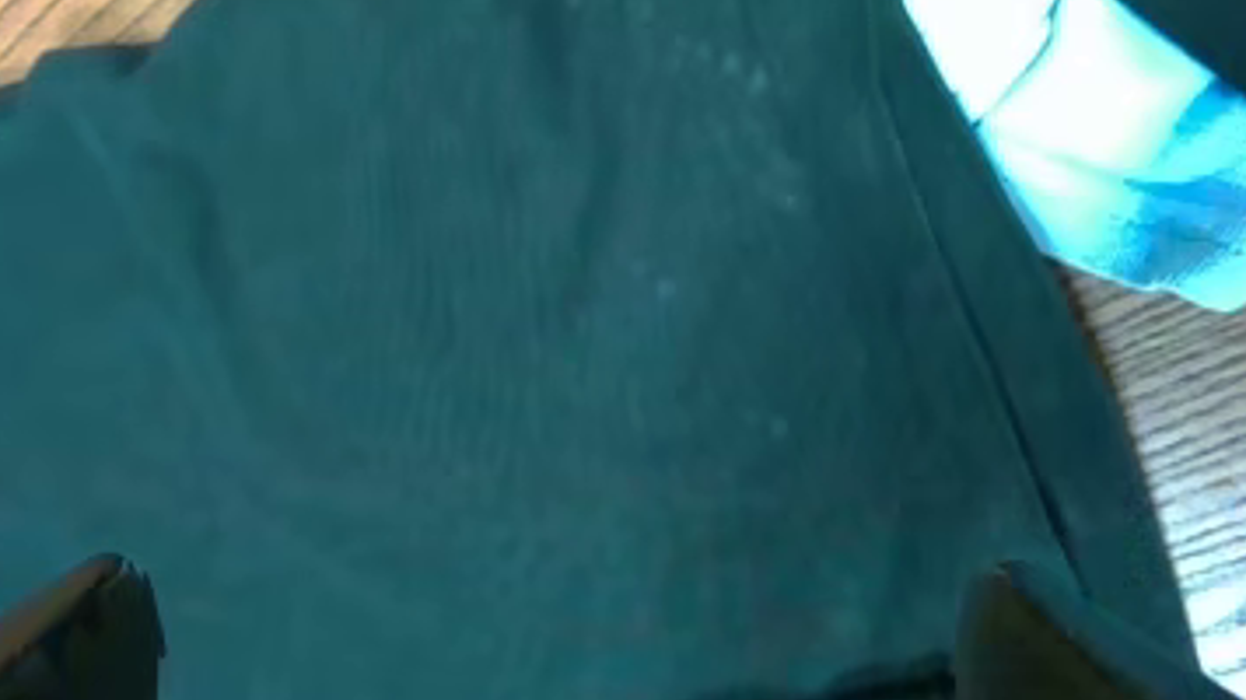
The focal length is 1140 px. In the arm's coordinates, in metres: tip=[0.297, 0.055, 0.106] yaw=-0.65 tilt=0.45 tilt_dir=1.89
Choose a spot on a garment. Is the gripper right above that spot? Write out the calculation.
Garment: at (467, 302)
Where the gripper would land: (799, 296)
Offset right in the picture ~ -0.065 m
Offset up in the picture ~ -0.008 m
Picture right, in the arm's axes = (cos(yaw), sin(yaw)) = (cos(-0.65), sin(-0.65)) = (0.796, -0.605)
Picture up, in the arm's axes = (-sin(yaw), cos(yaw)) = (0.605, 0.796)
Move = offset right * picture right + offset up * picture up = -0.065 * (0.796, -0.605) + (-0.008) * (0.605, 0.796) = (-0.057, 0.033) m
New position = tip + move = (0.297, 0.055) + (-0.057, 0.033) = (0.240, 0.088) m
Length of the move = sqrt((-0.057)**2 + 0.033**2) = 0.066 m
Lined up (within 0.02 m)? 0.066 >= 0.02, so no
